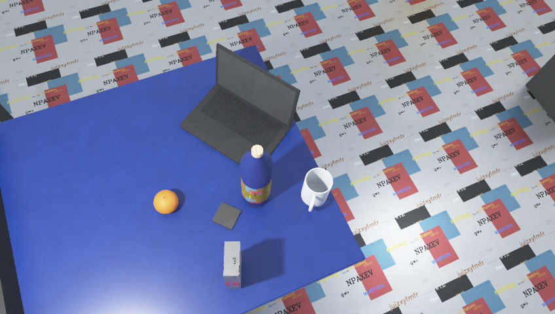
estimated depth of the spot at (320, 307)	7.0 ft
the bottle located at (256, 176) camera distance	3.8 ft
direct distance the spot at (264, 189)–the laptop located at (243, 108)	1.2 ft
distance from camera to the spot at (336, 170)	8.0 ft
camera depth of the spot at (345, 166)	8.0 ft
